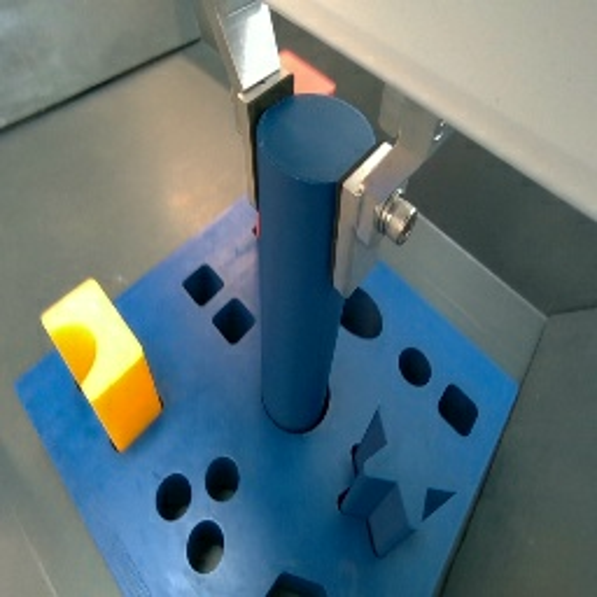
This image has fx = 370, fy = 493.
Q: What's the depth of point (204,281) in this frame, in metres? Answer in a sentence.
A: The camera sees point (204,281) at a depth of 0.278 metres.
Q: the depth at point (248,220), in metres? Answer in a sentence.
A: Relative to the camera, point (248,220) sits at a depth of 0.295 metres.
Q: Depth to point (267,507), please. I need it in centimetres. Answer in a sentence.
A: In this image, the depth of point (267,507) is roughly 19.6 centimetres.
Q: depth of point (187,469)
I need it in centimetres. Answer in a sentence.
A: From where the picture was taken, point (187,469) is about 20.1 centimetres away.
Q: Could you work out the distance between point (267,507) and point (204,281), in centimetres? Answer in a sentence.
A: The distance of point (267,507) from point (204,281) is about 13.6 centimetres.
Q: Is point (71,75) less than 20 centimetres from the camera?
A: No
